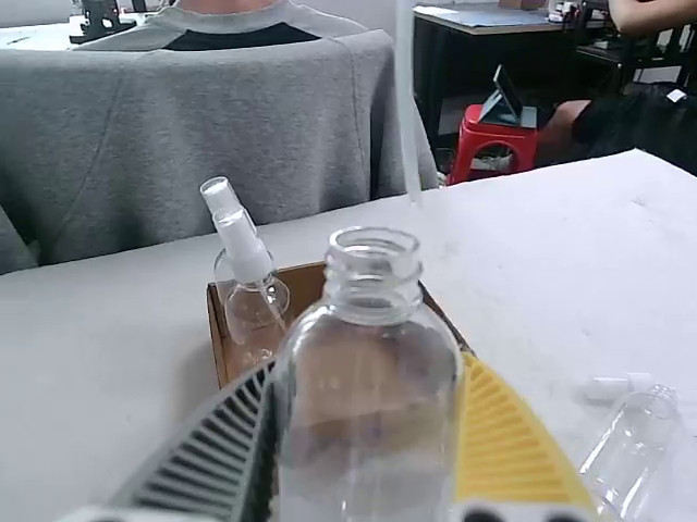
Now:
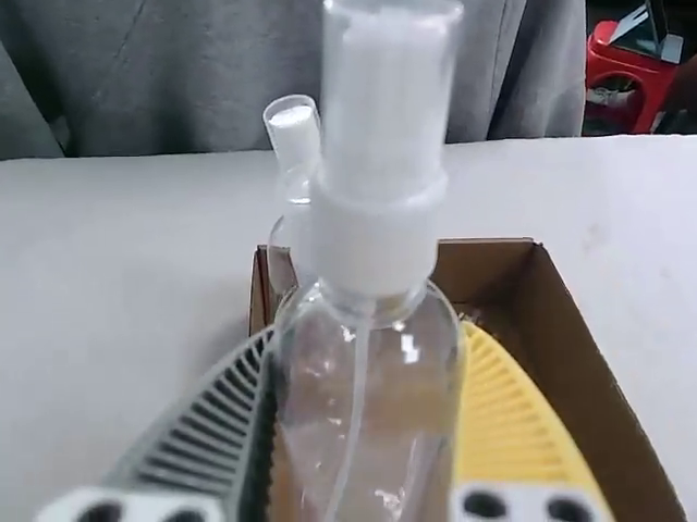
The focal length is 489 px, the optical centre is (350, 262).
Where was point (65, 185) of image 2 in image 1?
[49, 288]
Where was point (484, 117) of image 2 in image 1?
[363, 186]
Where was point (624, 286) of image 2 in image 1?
[474, 281]
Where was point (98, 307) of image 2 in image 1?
[96, 363]
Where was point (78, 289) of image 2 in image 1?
[78, 355]
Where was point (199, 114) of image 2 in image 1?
[149, 217]
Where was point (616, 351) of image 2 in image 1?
[469, 321]
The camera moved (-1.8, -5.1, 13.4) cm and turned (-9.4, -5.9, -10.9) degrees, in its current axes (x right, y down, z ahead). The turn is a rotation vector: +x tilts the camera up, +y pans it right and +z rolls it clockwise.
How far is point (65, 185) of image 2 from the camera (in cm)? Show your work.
In image 1: (49, 288)
Lens distortion: small
Corrected for the turn = (49, 288) rotated by (9.4, 5.9, 10.9) degrees = (119, 158)
Shift in x = 119 - 65 = 54 px
Pixels from centre = 119 - 350 = -231 px
Depth = (focal length * move right - pixels from centre * move ahead) / shift = (489 * (-1.8) - (-231) * 13.4) / 54 = (-880.2 - (-3095.4)) / 54 = 2215.2 / 54 = 41.0 cm
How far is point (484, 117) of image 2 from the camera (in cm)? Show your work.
In image 1: (363, 186)
Lens distortion: small
Corrected for the turn = (363, 186) rotated by (9.4, 5.9, 10.9) degrees = (438, 109)
Shift in x = 438 - 484 = -46 px
Pixels from centre = 438 - 350 = 88 px
Depth = (focal length * move right - pixels from centre * move ahead) / shift = (489 * (-1.8) - 88 * 13.4) / (-46) = (-880.2 - 1179.2) / (-46) = -2059.4 / (-46) = 44.8 cm
